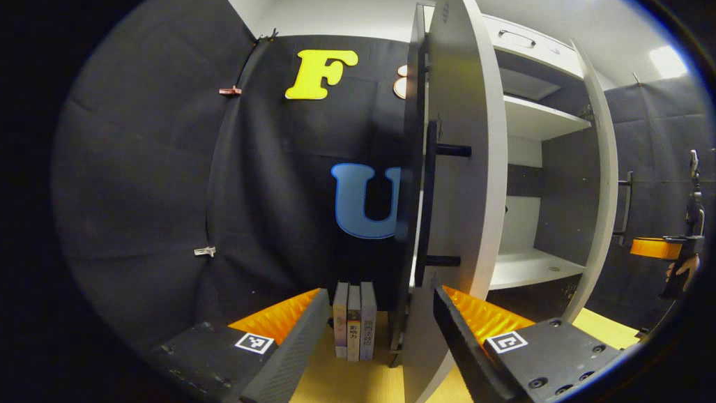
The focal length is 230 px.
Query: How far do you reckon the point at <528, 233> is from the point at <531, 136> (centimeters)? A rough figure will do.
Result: 39 centimetres
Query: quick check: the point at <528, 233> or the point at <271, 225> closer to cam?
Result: the point at <528, 233>
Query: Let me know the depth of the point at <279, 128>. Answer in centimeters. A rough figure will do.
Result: 80 centimetres
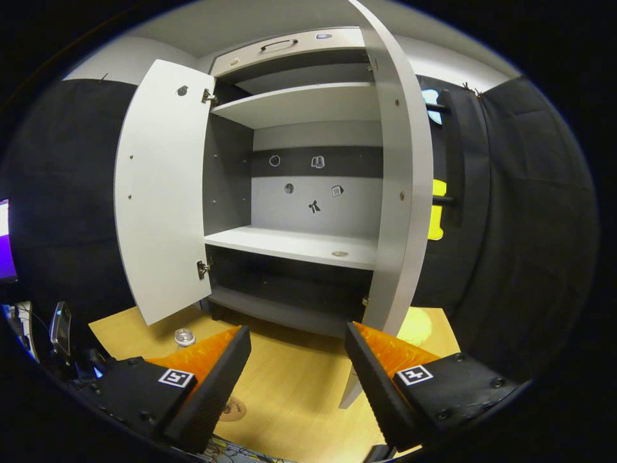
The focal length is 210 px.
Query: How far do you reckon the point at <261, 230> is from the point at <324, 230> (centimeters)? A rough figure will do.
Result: 20 centimetres
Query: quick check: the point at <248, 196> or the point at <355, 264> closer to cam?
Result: the point at <355, 264>
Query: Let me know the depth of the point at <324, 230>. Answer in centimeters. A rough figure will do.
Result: 65 centimetres
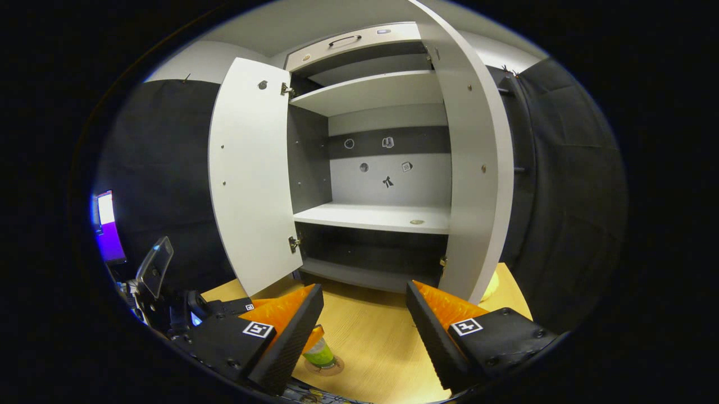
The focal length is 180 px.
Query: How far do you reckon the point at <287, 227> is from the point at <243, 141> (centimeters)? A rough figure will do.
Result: 32 centimetres
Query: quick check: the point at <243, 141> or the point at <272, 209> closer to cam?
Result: the point at <243, 141>
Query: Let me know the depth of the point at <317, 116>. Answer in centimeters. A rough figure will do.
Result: 62 centimetres
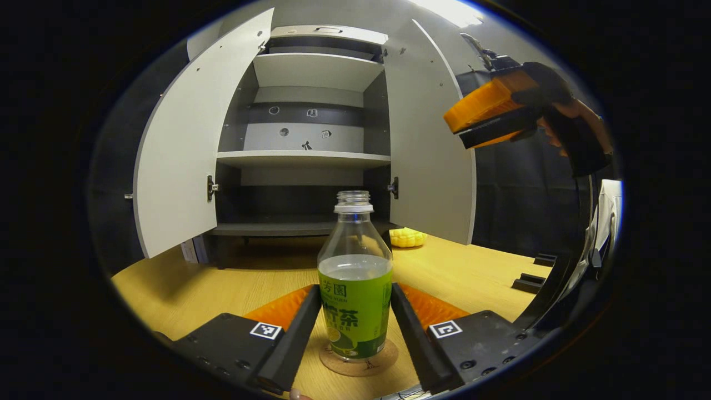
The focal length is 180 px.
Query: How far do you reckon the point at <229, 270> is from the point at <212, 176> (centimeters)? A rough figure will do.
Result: 29 centimetres
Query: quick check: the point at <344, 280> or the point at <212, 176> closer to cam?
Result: the point at <344, 280>
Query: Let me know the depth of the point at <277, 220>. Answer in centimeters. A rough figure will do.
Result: 51 centimetres
